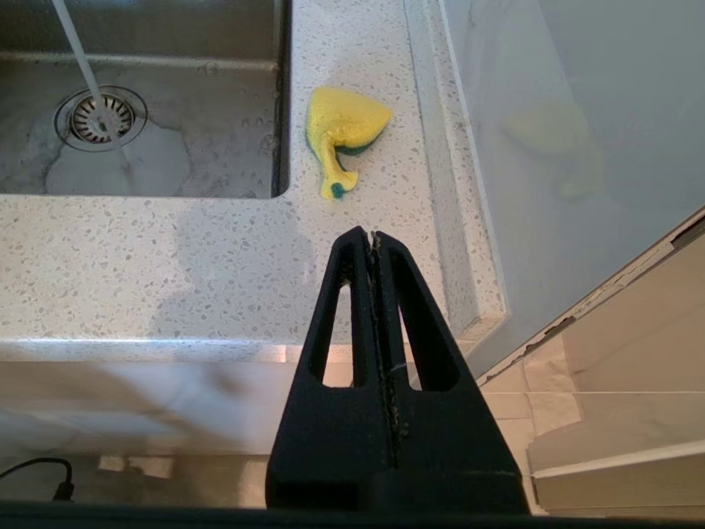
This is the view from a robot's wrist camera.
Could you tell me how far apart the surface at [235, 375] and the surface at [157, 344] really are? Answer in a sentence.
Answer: The distance is about 63 mm.
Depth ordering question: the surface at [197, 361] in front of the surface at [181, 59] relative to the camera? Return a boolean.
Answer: true
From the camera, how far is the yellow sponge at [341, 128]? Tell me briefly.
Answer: 322 mm or so.
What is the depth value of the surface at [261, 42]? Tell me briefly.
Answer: Estimated at 637 mm.
